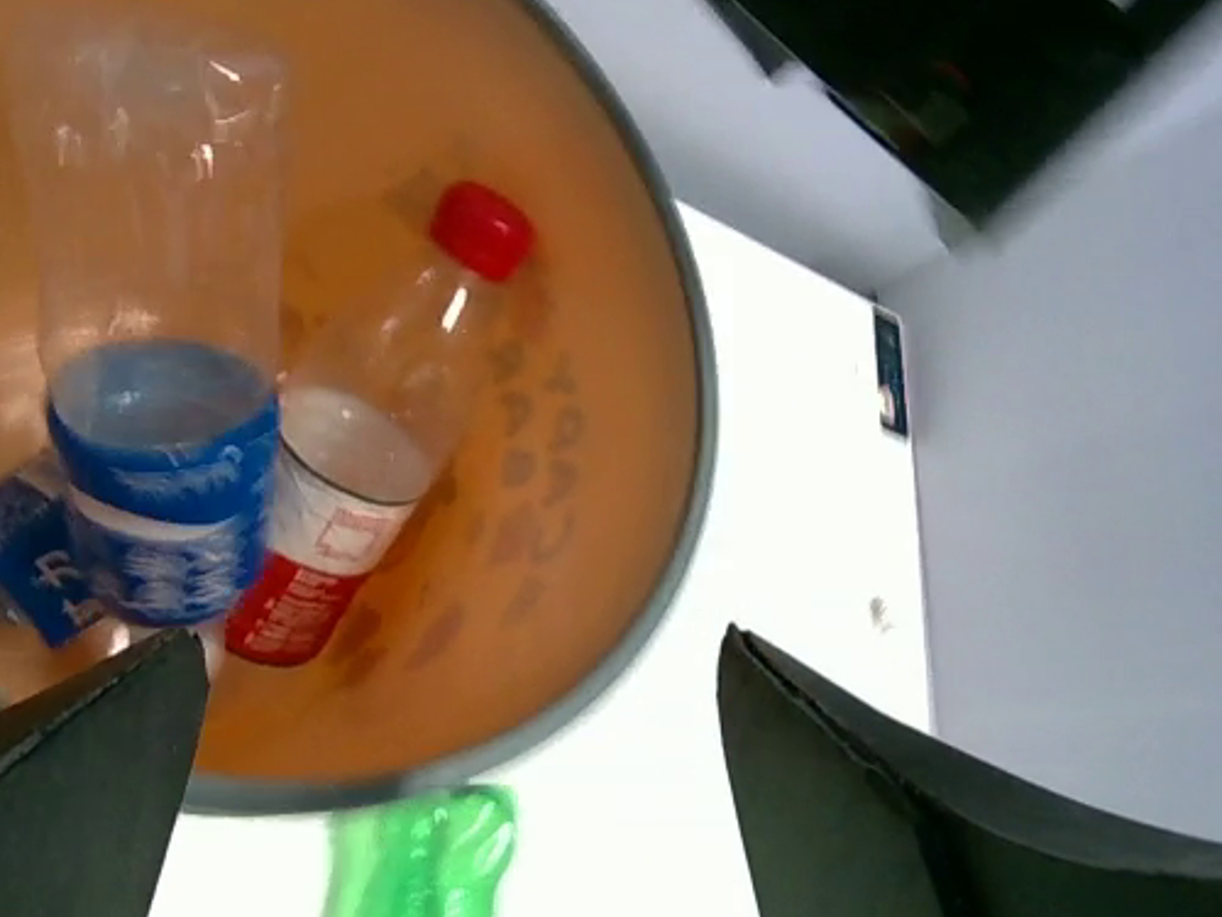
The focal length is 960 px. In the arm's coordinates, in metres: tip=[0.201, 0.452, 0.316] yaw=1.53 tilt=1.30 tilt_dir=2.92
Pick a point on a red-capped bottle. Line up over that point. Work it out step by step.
Red-capped bottle: pixel (377, 402)
Going straight down, the gripper lands at: (77, 799)
Error right in the picture: about 0.056 m
Error up in the picture: about 0.132 m
Picture right, in the arm's axes = (cos(yaw), sin(yaw)) = (cos(1.53), sin(1.53)) = (0.041, 0.999)
Picture up, in the arm's axes = (-sin(yaw), cos(yaw)) = (-0.999, 0.041)
Move = error right * picture right + error up * picture up = 0.056 * (0.041, 0.999) + 0.132 * (-0.999, 0.041) = (-0.130, 0.061) m
Goal = tip + move = (0.201, 0.452) + (-0.130, 0.061) = (0.071, 0.513) m
Length of the move = sqrt((-0.130)^2 + 0.061^2) = 0.144 m
Lined up before moving (within 0.02 m)? 0.144 >= 0.02, so no
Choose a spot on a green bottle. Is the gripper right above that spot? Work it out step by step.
Green bottle: pixel (419, 866)
Going straight down, the gripper lands at: (77, 799)
Error right in the picture: about 0.128 m
Error up in the picture: about -0.023 m
Picture right, in the arm's axes = (cos(yaw), sin(yaw)) = (cos(1.53), sin(1.53)) = (0.041, 0.999)
Picture up, in the arm's axes = (-sin(yaw), cos(yaw)) = (-0.999, 0.041)
Move = error right * picture right + error up * picture up = 0.128 * (0.041, 0.999) + (-0.023) * (-0.999, 0.041) = (0.028, 0.127) m
Goal = tip + move = (0.201, 0.452) + (0.028, 0.127) = (0.229, 0.579) m
Length of the move = sqrt(0.028^2 + 0.127^2) = 0.130 m
Lined up (within 0.02 m)? 0.130 >= 0.02, so no
